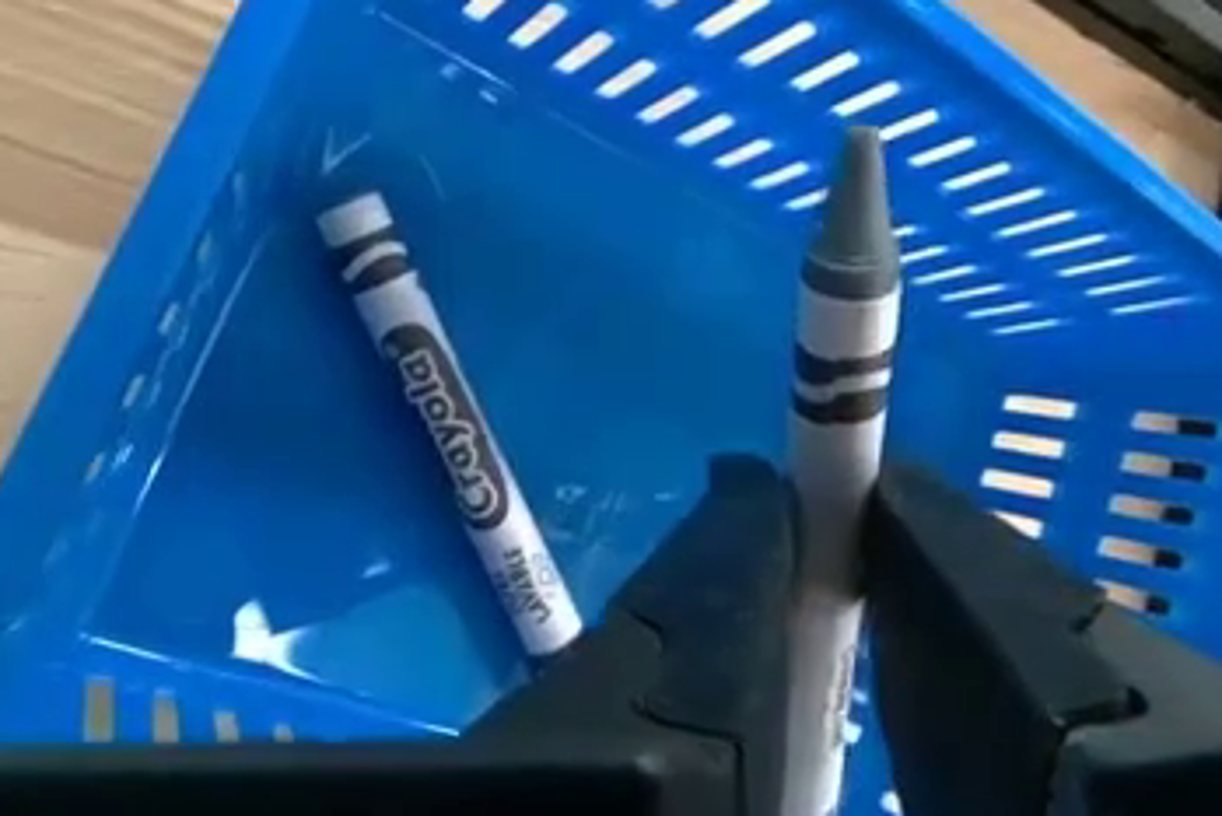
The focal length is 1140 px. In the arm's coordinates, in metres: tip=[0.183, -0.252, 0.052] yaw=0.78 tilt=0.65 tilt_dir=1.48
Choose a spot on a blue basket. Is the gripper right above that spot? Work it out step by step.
Blue basket: pixel (1062, 309)
Going straight down, the gripper lands at: (582, 448)
Gap right in the picture ≈ 0.077 m
Gap up in the picture ≈ 0.021 m
Picture right, in the arm's axes = (cos(yaw), sin(yaw)) = (cos(0.78), sin(0.78)) = (0.711, 0.703)
Picture up, in the arm's axes = (-sin(yaw), cos(yaw)) = (-0.703, 0.711)
Move = gap right × picture right + gap up × picture up = 0.077 × (0.711, 0.703) + 0.021 × (-0.703, 0.711) = (0.040, 0.069) m
New position = tip + move = (0.183, -0.252) + (0.040, 0.069) = (0.223, -0.183) m
Distance to move = √(0.040² + 0.069²) = 0.080 m
Lined up (within 0.02 m)? 0.080 ≥ 0.02, so no
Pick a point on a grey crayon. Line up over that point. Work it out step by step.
Grey crayon: pixel (838, 344)
Going straight down, the gripper lands at: (582, 448)
Gap right in the picture ≈ -0.009 m (as if seen from straight overhead; perspective puts the point's pixel right of the landing spot)
Gap up in the picture ≈ 0.015 m
Picture right, in the arm's axes = (cos(yaw), sin(yaw)) = (cos(0.78), sin(0.78)) = (0.711, 0.703)
Picture up, in the arm's axes = (-sin(yaw), cos(yaw)) = (-0.703, 0.711)
Move = gap right × picture right + gap up × picture up = -0.009 × (0.711, 0.703) + 0.015 × (-0.703, 0.711) = (-0.017, 0.004) m
New position = tip + move = (0.183, -0.252) + (-0.017, 0.004) = (0.166, -0.248) m
Distance to move = √((-0.017)² + 0.004²) = 0.017 m
Lined up before the move (within 0.02 m)? 0.017 < 0.02, so yes
